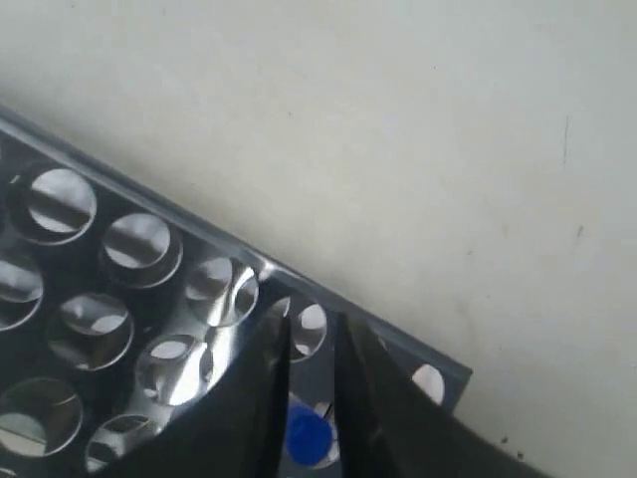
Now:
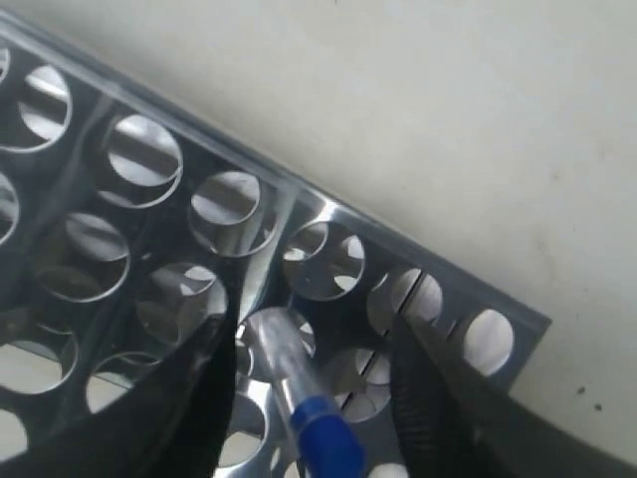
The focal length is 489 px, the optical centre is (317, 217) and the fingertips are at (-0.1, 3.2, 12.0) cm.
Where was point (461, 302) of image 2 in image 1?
[403, 358]
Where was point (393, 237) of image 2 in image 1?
[346, 304]
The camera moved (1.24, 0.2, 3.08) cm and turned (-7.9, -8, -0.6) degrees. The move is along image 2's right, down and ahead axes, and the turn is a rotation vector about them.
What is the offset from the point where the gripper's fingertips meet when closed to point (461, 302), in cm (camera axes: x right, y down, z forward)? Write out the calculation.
Same point in image 1: (403, 358)
Lens distortion: small
Without the rotation = (403, 358) rotated by (7.9, 8, 0.6) degrees = (471, 292)
Disparity in x = 471 - 461 = 10 px
Pixels from centre = 471 - 317 = 154 px
Depth = (focal length * move right - pixels from centre * move ahead) / disparity = (489 * 1.24 - 154 * 3.08) / 10 = (606.36 - 474.32) / 10 = 132.04 / 10 = 13.2 cm
Right of the camera = (x - centre x) * depth / focal length = (461 - 317) * 13.2 / 489 = 3.9 cm
Down from the camera = (y - centre y) * depth / focal length = (302 - 217) * 13.2 / 489 = 2.3 cm
Offset = (right, down, depth) - fingertips = (3.9, 2.3, 13.2) - (-0.1, 3.2, 12.0) = (4.0, -0.9, 1.2) cm
Would closing now pinch that exact spot? maybe
